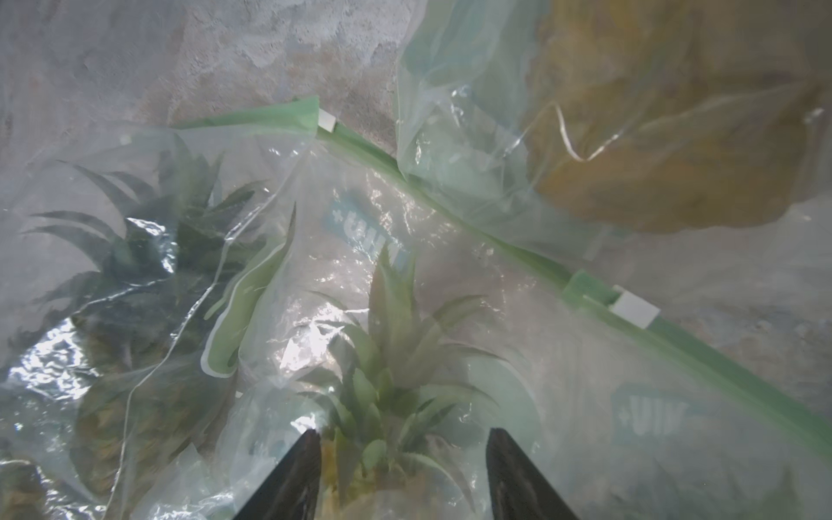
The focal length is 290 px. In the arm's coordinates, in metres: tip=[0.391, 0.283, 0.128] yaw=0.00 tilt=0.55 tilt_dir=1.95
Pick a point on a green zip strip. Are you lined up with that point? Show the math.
Green zip strip: at (717, 371)
Where the gripper would land: (439, 363)
Offset right in the picture ≈ 0.157 m
Offset up in the picture ≈ 0.006 m (measured in the arm's xy plane; from this camera angle, the point appears below the landing spot)
Picture right, in the arm's axes = (cos(yaw), sin(yaw)) = (cos(0.00), sin(0.00)) = (1.000, 0.000)
Picture up, in the arm's axes = (-sin(yaw), cos(yaw)) = (0.000, 1.000)
Move = offset right × picture right + offset up × picture up = 0.157 × (1.000, 0.000) + 0.006 × (0.000, 1.000) = (0.157, 0.006) m
New position = tip + move = (0.391, 0.283) + (0.157, 0.006) = (0.548, 0.289) m
Length of the move = √(0.157² + 0.006²) = 0.157 m
Lined up (within 0.02 m)? 0.157 ≥ 0.02, so no
